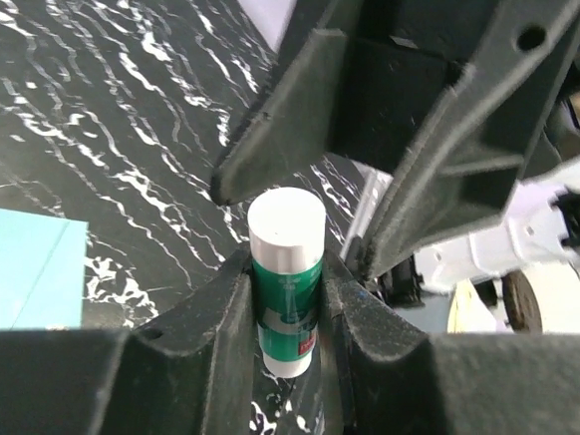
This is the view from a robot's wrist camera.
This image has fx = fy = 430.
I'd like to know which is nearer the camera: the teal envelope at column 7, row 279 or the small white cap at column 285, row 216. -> the small white cap
